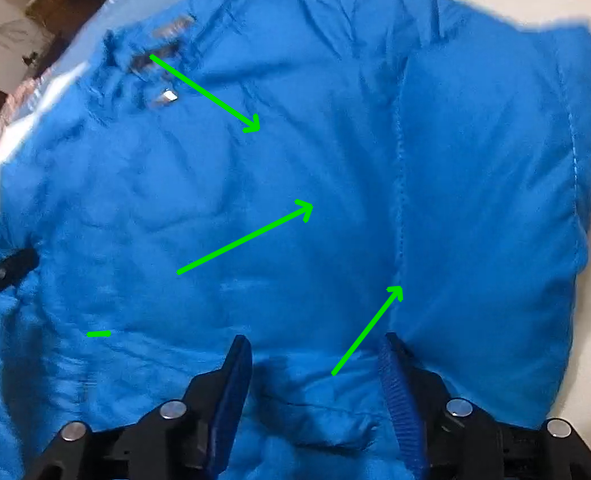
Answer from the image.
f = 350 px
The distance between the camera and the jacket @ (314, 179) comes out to 13.1 centimeters.
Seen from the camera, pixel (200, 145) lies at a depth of 16.0 centimeters.
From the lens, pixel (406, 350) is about 11.3 centimeters away.
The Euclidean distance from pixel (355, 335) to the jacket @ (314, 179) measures 6.0 centimeters.
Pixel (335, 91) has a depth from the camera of 13.7 centimeters.
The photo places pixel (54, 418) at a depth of 17.2 centimeters.
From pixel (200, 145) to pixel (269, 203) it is 5.3 centimeters.
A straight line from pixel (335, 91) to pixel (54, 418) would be 25.9 centimeters long.
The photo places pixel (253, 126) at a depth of 14.9 centimeters.
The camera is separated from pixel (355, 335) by 12.2 centimeters.
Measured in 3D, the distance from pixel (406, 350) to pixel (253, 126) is 11.2 centimeters.
